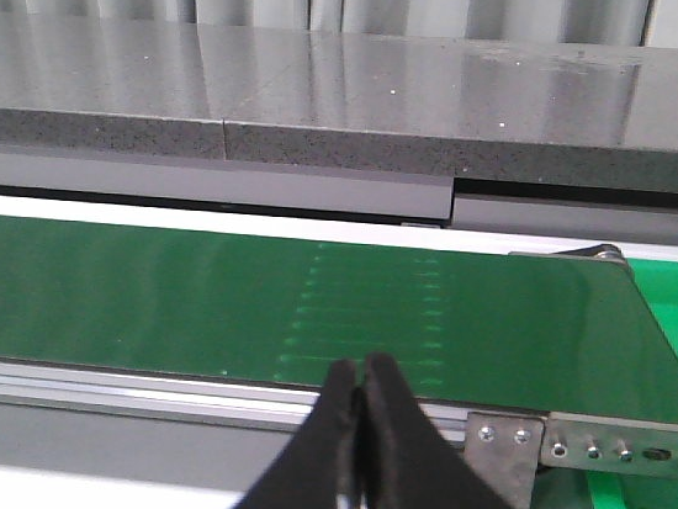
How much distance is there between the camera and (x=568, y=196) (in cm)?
58.2

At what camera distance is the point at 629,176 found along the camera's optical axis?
21.20 inches

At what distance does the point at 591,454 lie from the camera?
271 mm

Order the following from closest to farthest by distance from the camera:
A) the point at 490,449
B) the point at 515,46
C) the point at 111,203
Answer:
the point at 490,449
the point at 111,203
the point at 515,46

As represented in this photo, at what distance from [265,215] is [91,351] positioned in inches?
13.02

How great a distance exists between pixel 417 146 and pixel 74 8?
0.935m

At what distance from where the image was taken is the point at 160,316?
13.21 inches

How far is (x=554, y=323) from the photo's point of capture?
0.333 metres

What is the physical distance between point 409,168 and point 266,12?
0.684m

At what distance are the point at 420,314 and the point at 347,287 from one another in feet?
0.162

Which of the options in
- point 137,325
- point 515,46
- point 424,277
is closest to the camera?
point 137,325

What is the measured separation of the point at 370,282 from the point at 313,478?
29.4 centimetres

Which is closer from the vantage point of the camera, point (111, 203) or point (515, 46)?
point (111, 203)

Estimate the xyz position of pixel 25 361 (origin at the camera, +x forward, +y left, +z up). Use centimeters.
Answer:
(30.2, 15.1, -5.2)

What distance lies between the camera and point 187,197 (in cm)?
62.2

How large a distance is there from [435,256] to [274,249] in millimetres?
107

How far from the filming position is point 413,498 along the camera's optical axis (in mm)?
70

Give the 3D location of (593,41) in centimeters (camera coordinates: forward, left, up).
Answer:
(108.3, -46.0, 38.5)

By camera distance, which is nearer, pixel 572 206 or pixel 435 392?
pixel 435 392

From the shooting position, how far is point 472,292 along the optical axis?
0.360 meters

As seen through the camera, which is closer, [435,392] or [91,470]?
[435,392]

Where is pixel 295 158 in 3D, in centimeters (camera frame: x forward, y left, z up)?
(57.4, 4.1, 9.1)

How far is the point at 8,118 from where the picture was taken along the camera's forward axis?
1.957 feet
